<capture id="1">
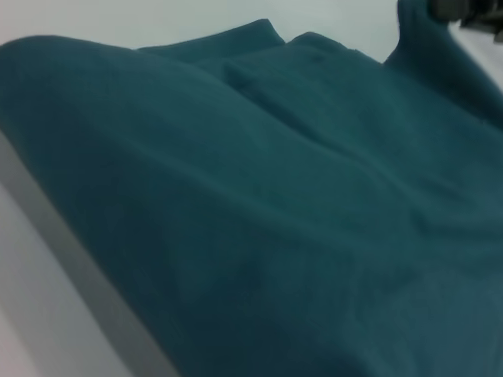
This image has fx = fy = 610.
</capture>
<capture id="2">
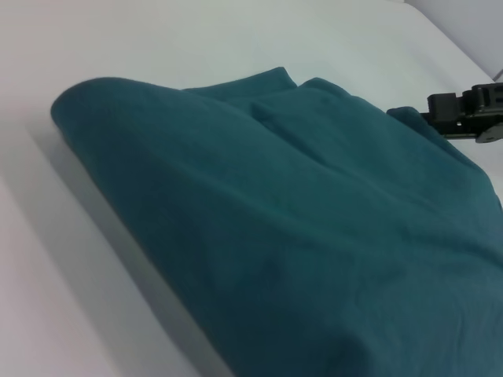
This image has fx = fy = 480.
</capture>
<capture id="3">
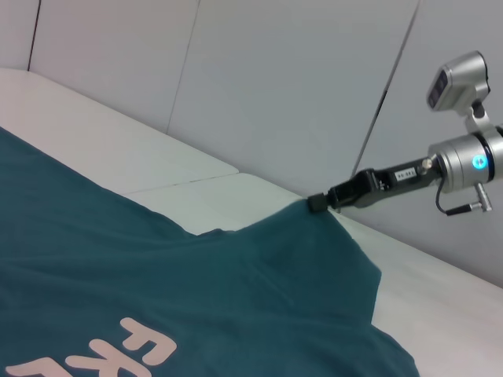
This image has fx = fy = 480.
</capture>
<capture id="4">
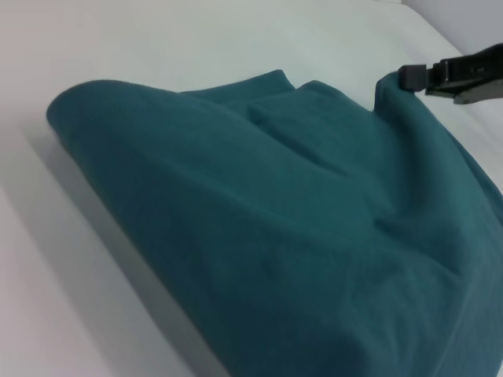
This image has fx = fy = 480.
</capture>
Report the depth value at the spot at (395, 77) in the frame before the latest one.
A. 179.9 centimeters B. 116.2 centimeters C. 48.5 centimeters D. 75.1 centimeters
D.
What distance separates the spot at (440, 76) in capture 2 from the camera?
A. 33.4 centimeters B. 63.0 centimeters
B.
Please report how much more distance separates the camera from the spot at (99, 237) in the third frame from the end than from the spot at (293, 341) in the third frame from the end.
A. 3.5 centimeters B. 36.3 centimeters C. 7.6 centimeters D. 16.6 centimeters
A.
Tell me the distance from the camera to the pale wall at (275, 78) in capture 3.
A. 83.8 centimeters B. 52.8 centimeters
A.
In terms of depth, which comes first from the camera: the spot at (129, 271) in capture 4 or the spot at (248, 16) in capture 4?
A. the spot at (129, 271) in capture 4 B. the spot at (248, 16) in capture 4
A.
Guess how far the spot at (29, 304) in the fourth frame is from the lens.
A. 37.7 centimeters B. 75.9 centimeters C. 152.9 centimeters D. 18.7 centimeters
D.
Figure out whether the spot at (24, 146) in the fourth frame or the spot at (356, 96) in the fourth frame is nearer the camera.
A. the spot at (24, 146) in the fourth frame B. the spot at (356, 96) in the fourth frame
A.
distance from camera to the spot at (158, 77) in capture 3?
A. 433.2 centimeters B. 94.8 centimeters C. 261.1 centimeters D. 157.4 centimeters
B.
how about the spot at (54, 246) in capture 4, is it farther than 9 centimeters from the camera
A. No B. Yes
B.
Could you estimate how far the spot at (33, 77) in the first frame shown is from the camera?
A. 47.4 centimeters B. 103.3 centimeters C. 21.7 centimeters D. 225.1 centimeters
C.
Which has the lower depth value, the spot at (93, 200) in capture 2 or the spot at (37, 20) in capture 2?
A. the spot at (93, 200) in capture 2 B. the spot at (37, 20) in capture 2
A.
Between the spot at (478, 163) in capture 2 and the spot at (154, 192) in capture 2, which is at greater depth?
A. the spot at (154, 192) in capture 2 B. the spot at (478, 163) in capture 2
B.
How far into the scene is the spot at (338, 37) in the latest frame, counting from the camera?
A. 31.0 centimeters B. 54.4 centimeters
B.
